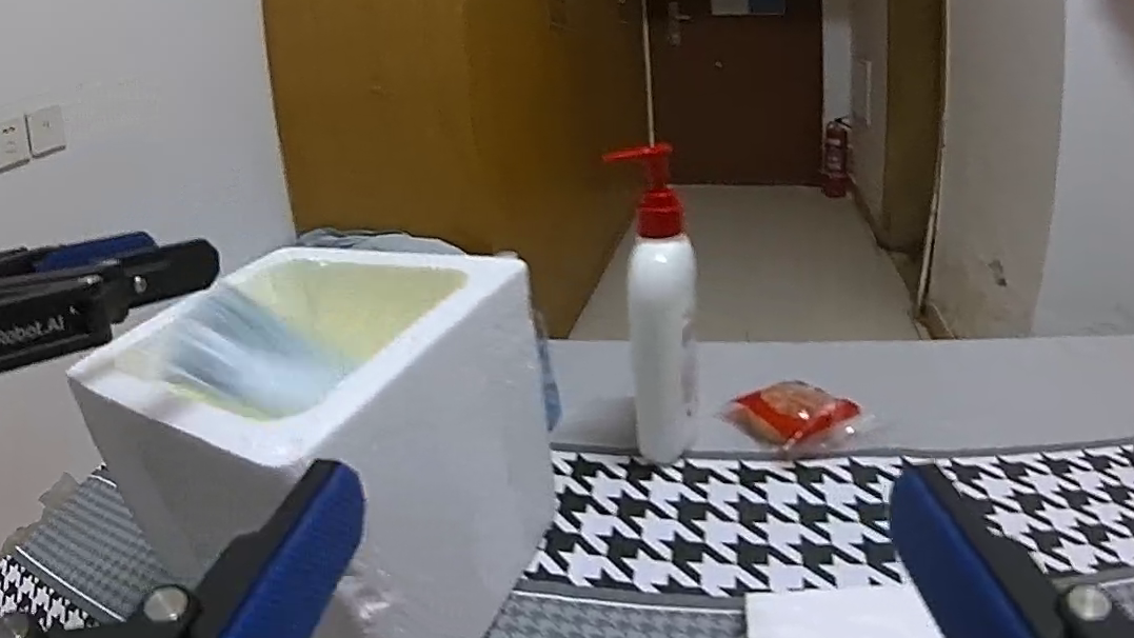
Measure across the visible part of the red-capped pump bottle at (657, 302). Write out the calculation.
Physical span ≈ 4.0 cm
Opposite edges: (628, 306), (695, 298)
Span in the image = √((695 - 628)² + (306 - 298)²) = 67 px
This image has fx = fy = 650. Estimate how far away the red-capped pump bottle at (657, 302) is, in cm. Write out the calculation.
Distance from the camera = focal length · physical span / span in the image = 650 · 4.0 / 67 = 38.8 cm
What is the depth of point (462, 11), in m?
1.31
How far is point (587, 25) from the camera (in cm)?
236.3
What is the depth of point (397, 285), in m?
0.33
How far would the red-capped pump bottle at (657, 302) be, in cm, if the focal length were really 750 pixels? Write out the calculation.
Distance from the camera = focal length · physical span / span in the image = 750 · 4.0 / 67 = 44.8 cm
